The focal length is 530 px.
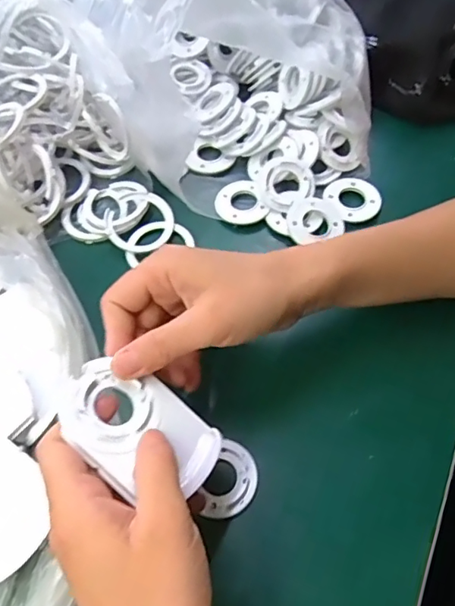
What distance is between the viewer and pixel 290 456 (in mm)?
325

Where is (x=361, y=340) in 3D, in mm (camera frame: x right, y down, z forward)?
(92, 26, 359)

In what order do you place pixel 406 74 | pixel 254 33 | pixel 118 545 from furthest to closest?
pixel 406 74, pixel 254 33, pixel 118 545

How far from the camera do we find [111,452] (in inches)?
10.36

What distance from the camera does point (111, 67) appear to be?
0.394 metres

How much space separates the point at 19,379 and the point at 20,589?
4.49 inches

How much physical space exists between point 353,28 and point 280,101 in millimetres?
86

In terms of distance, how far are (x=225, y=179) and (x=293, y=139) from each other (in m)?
0.065

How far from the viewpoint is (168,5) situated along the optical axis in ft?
1.253

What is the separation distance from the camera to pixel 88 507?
231 mm

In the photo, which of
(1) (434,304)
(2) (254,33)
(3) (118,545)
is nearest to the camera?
(3) (118,545)

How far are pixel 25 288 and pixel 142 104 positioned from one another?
16.4 centimetres

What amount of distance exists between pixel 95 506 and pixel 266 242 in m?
0.241

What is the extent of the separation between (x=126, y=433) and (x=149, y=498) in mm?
46

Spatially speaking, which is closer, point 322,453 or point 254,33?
point 322,453

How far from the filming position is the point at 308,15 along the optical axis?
0.461m

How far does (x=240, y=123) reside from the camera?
44.8cm

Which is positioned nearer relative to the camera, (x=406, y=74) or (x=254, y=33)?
(x=254, y=33)

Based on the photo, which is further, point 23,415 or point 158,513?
point 23,415

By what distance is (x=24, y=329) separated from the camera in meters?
0.333

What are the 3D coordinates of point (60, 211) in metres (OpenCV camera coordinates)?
(-0.133, -0.073, 0.424)

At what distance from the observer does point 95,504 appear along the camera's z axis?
232mm

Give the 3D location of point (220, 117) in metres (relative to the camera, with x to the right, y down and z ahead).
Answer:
(-0.006, -0.164, 0.467)
